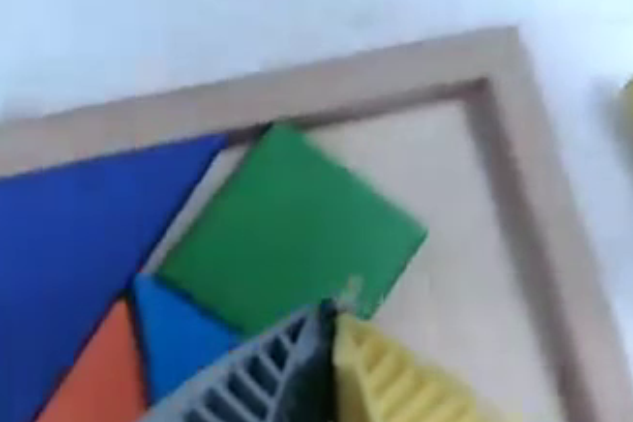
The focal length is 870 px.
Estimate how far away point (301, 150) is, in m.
0.163
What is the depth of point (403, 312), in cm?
16.7
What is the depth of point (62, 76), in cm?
16.7
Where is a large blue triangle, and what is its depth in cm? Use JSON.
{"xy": [57, 248], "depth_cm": 15.0}
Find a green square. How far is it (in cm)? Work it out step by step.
Position in the image: (291, 227)
Edges: (233, 330), (354, 172)
Apparent size = √((354 − 233)² + (330 − 172)²) = 199 px
True size ≈ 3.6 cm
Distance from the camera = focal length × true size ÷ apparent size = 870 × 3.6 ÷ 199 = 15.7 cm
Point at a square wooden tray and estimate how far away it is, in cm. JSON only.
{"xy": [548, 241], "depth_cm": 17.0}
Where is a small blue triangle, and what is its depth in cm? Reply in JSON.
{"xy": [180, 326], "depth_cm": 15.1}
